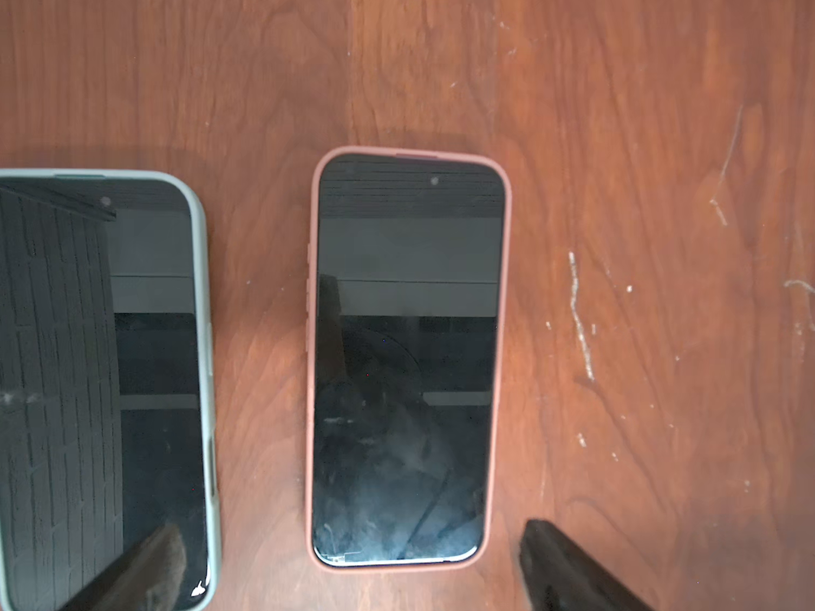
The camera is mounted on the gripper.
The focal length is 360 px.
How far off is the pink-cased phone at column 461, row 158 from the fingertips in each gripper direction?
A: right by 40 millimetres, up by 79 millimetres, forward by 86 millimetres
B: right by 40 millimetres, down by 79 millimetres, forward by 86 millimetres
C: left by 40 millimetres, down by 79 millimetres, forward by 86 millimetres
D: left by 40 millimetres, up by 79 millimetres, forward by 86 millimetres
Answer: A
